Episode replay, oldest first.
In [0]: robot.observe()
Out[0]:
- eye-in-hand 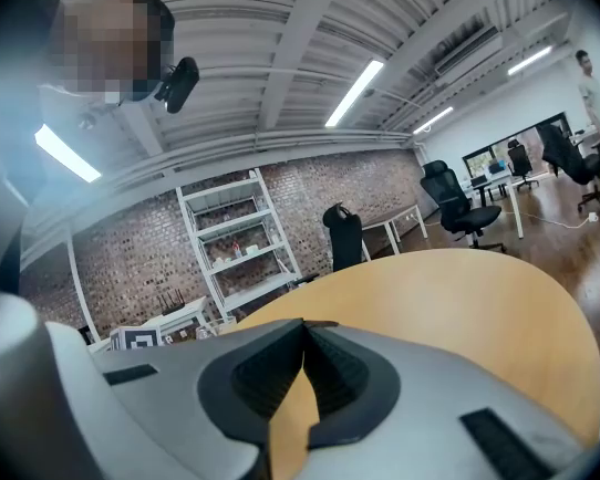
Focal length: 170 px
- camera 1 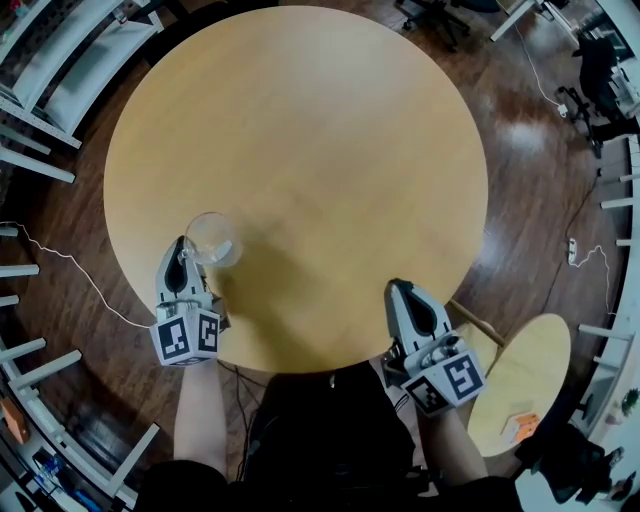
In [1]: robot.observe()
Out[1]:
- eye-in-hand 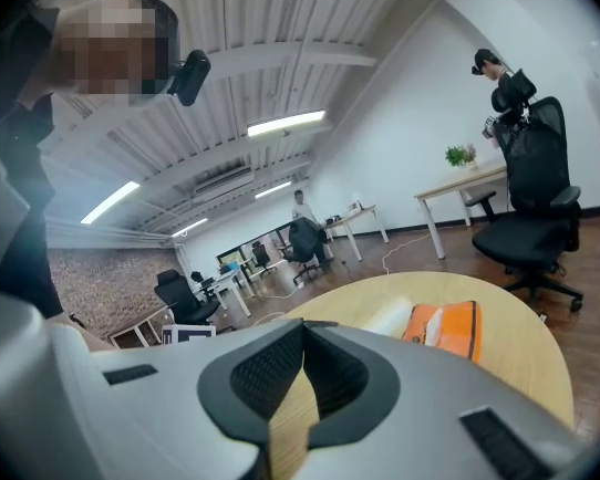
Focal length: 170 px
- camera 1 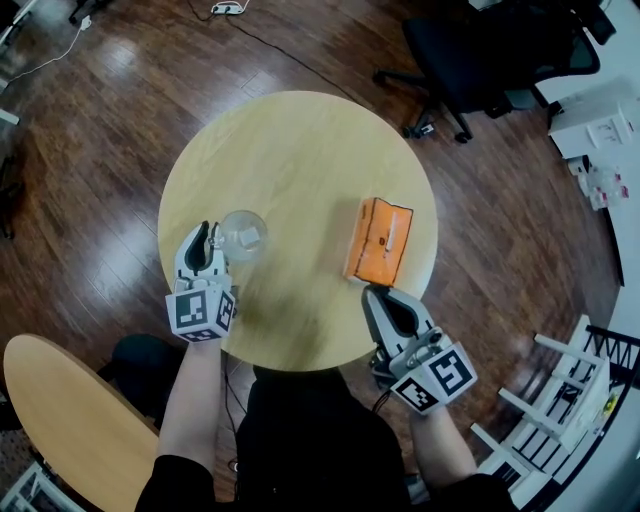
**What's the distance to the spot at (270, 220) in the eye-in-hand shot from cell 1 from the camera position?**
5.28 metres.

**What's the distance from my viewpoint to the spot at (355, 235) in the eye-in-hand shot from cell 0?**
1.03 metres.

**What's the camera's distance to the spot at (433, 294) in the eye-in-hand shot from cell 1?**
0.30 metres.

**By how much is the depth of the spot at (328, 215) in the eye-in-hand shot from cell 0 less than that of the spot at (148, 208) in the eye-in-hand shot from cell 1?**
1.89 metres.

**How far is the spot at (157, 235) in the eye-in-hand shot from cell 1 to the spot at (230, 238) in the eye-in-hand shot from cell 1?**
2.17 metres.

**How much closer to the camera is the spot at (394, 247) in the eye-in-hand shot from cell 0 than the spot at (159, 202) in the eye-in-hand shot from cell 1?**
0.84 metres.

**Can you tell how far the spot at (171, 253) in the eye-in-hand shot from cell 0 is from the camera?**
1.96 metres.

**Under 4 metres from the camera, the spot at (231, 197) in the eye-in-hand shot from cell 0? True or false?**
True.

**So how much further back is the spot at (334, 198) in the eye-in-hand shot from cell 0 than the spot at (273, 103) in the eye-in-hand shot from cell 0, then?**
1.33 metres.

